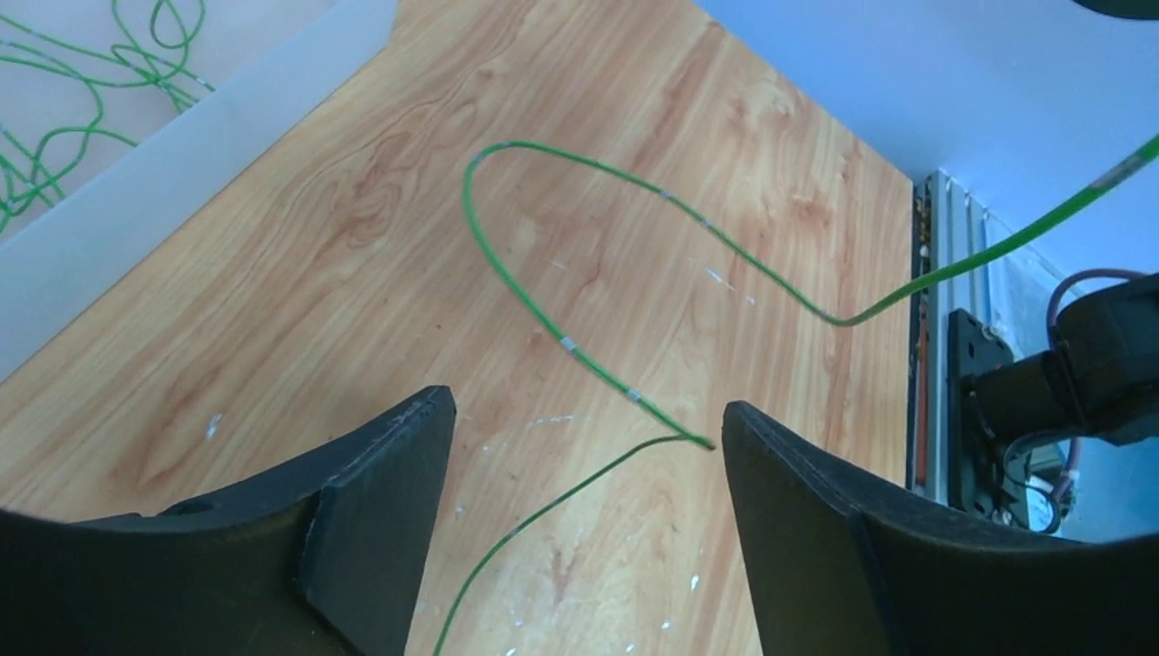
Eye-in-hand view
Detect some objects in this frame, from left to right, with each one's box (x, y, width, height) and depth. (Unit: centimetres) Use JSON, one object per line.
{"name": "white plastic box", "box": [0, 0, 396, 381], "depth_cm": 23.4}
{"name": "green cable", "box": [0, 0, 215, 232], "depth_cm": 26.1}

